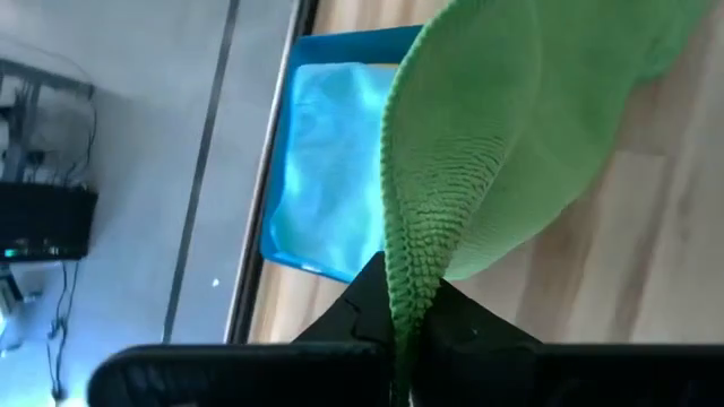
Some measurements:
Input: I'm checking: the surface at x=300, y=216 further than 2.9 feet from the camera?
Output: no
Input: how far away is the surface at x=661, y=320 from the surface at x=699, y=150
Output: I'd say 0.4 feet.
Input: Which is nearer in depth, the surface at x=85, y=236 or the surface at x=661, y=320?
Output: The surface at x=661, y=320 is nearer.
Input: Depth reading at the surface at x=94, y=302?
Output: About 7.5 feet.
